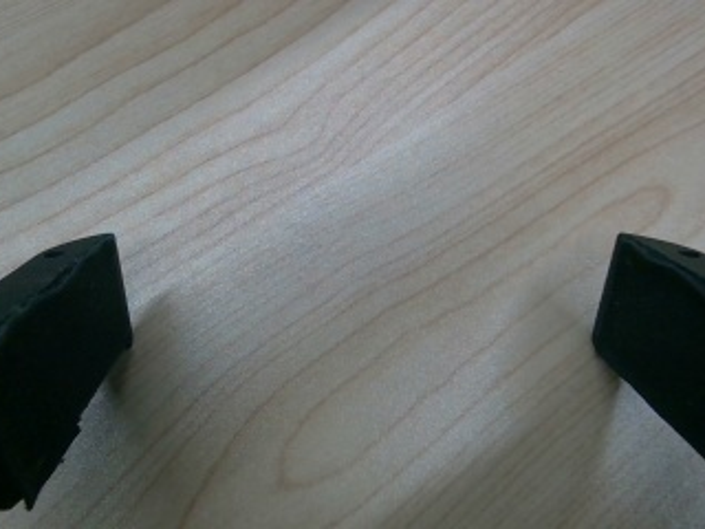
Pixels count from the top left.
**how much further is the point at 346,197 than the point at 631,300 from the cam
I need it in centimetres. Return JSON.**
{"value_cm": 3.0}

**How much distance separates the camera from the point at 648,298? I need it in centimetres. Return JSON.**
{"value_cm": 7.6}

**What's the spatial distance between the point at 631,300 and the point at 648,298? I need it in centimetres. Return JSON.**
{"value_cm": 0.4}

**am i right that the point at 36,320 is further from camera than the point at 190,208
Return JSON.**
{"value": false}

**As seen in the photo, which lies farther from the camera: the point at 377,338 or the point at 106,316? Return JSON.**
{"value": "point at 377,338"}

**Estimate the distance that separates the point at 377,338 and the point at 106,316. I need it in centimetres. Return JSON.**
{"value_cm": 5.1}

